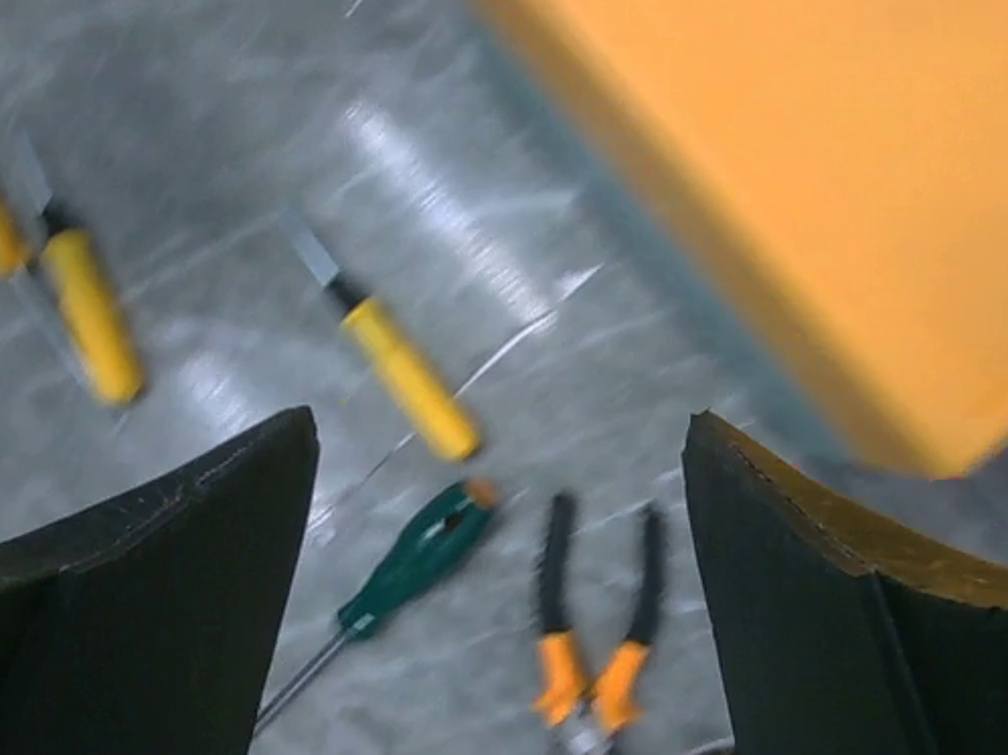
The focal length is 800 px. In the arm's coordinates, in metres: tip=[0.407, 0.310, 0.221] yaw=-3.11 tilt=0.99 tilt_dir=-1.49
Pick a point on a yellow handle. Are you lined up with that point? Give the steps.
Yellow handle: at (442, 424)
Spot straight below the gripper: (552, 424)
Offset right in the image ≈ -0.047 m
Offset up in the image ≈ 0.000 m
Image right, in the arm's axes = (cos(yaw), sin(yaw)) = (cos(-3.11), sin(-3.11)) = (-1.000, -0.032)
Image up, in the arm's axes = (-sin(yaw), cos(yaw)) = (0.032, -1.000)
Move = offset right * image right + offset up * image up = -0.047 * (-1.000, -0.032) + 0.000 * (0.032, -1.000) = (0.047, 0.002) m
New position = tip + move = (0.407, 0.310) + (0.047, 0.002) = (0.454, 0.312) m
Length of the move = sqrt(0.047^2 + 0.002^2) = 0.047 m
Lined up (within 0.02 m)? 0.047 >= 0.02, so no
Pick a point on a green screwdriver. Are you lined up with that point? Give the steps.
Green screwdriver: at (448, 527)
Spot straight below the gripper: (552, 424)
Offset right in the image ≈ -0.042 m
Offset up in the image ≈ -0.043 m
Image right, in the arm's axes = (cos(yaw), sin(yaw)) = (cos(-3.11), sin(-3.11)) = (-1.000, -0.032)
Image up, in the arm's axes = (-sin(yaw), cos(yaw)) = (0.032, -1.000)
Move = offset right * image right + offset up * image up = -0.042 * (-1.000, -0.032) + (-0.043) * (0.032, -1.000) = (0.041, 0.044) m
New position = tip + move = (0.407, 0.310) + (0.041, 0.044) = (0.448, 0.354) m
Length of the move = sqrt(0.041^2 + 0.044^2) = 0.060 m
Lined up (within 0.02 m)? 0.060 >= 0.02, so no
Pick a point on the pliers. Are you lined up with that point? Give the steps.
Pliers: at (581, 713)
Spot straight below the gripper: (552, 424)
Offset right in the image ≈ 0.012 m
Offset up in the image ≈ -0.119 m
Image right, in the arm's axes = (cos(yaw), sin(yaw)) = (cos(-3.11), sin(-3.11)) = (-1.000, -0.032)
Image up, in the arm's axes = (-sin(yaw), cos(yaw)) = (0.032, -1.000)
Move = offset right * image right + offset up * image up = 0.012 * (-1.000, -0.032) + (-0.119) * (0.032, -1.000) = (-0.016, 0.119) m
New position = tip + move = (0.407, 0.310) + (-0.016, 0.119) = (0.391, 0.429) m
Length of the move = sqrt((-0.016)^2 + 0.119^2) = 0.120 m
Lined up (within 0.02 m)? 0.120 >= 0.02, so no
